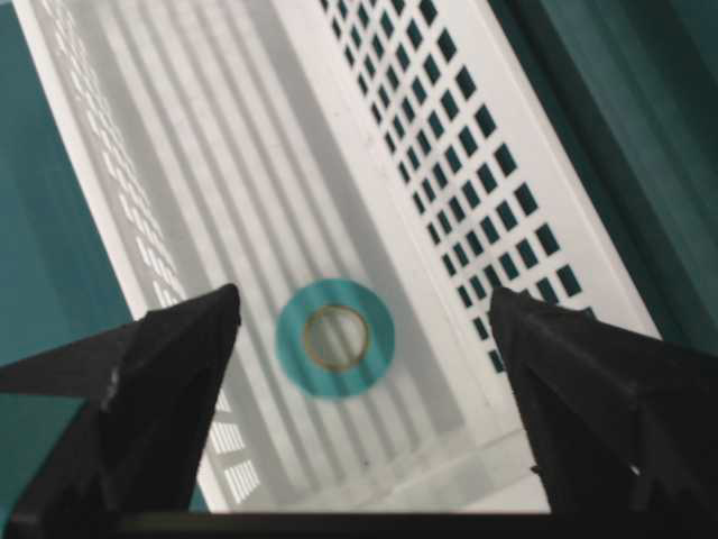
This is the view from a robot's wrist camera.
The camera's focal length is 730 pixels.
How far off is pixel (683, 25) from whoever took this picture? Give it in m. roughly 0.342 m
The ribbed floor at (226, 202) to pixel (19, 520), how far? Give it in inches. roughly 10.6 in
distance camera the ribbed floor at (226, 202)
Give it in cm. roughly 33.8 cm
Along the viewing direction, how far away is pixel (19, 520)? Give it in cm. roughly 7.8 cm
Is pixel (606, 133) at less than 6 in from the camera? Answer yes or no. no
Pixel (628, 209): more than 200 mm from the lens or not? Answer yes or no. yes
